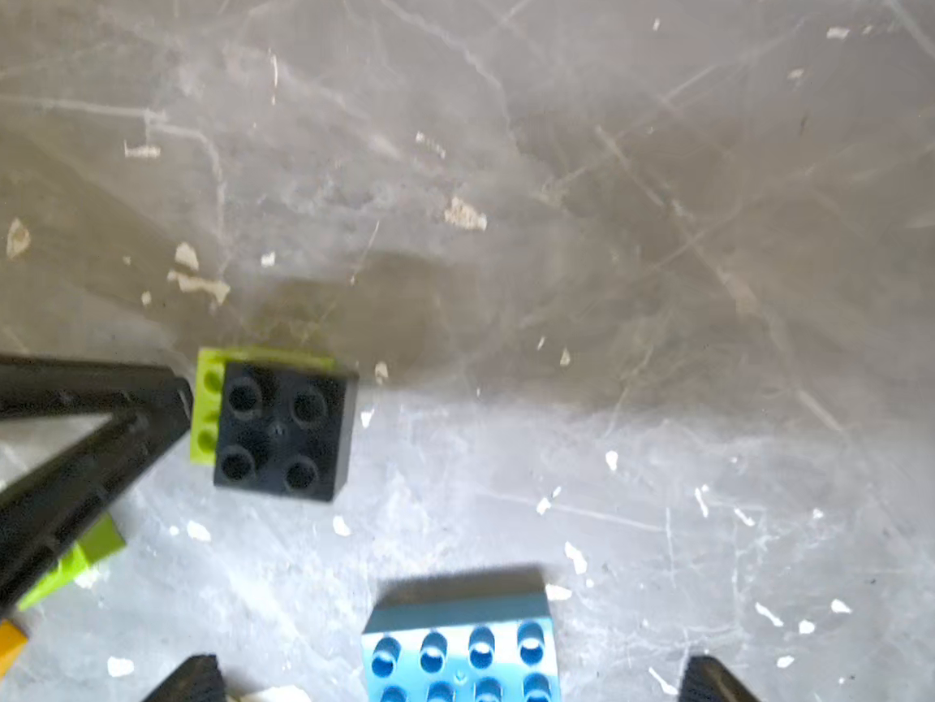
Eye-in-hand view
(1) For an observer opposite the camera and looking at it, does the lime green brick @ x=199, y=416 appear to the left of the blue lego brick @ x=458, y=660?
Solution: no
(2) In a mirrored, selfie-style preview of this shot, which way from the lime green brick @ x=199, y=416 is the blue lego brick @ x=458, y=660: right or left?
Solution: left
